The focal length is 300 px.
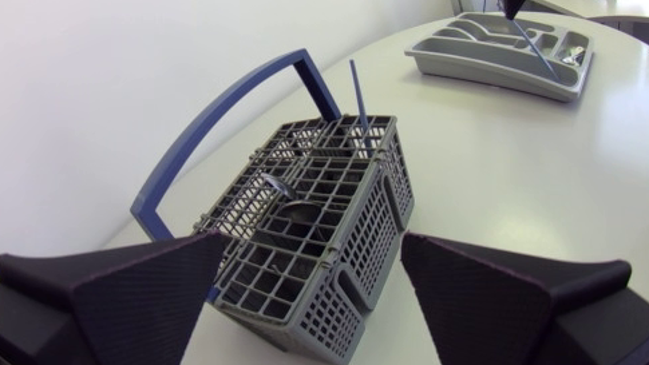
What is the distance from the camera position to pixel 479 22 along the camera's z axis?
61.9cm

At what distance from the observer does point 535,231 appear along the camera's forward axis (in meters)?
0.255

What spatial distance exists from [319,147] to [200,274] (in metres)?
0.213

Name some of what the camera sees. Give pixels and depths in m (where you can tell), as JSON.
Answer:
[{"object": "blue utensil", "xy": [357, 90]}, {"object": "basket", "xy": [313, 238], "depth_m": 0.213}]

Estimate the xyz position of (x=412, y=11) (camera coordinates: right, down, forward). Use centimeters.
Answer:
(34.3, -64.5, 98.7)

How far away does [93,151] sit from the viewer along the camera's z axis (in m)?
0.515

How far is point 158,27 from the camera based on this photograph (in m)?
0.522

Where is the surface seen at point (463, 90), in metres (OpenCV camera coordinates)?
(0.252, -0.162, 0.487)

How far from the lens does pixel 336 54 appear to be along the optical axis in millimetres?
843

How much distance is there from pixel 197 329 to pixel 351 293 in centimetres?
21.7

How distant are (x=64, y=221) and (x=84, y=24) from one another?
0.439 meters

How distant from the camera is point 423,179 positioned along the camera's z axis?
37.3 centimetres

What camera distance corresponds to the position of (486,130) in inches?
15.38

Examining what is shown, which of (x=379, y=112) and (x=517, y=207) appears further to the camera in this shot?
(x=379, y=112)

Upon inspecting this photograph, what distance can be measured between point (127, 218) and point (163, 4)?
19.68 inches

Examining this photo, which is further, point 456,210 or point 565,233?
point 456,210

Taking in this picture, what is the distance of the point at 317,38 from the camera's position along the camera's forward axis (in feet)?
2.580
